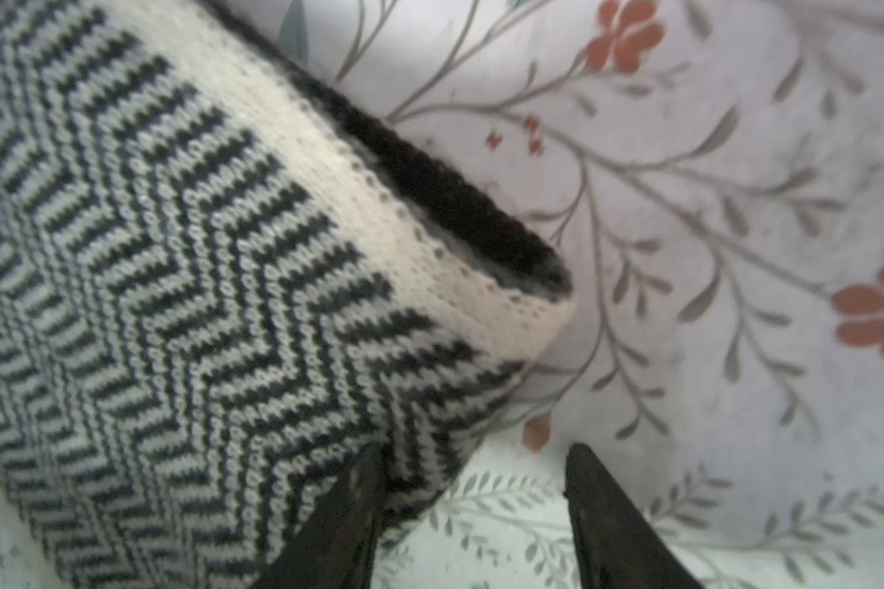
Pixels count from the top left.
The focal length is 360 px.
Before grasping the cloth located at (254,297), what lateral and vertical alignment move is needed? Give it in mm. Use signs: + is right and down.
(-66, -33)
Estimate depth: the cloth located at (254,297). Give it in mm.
104
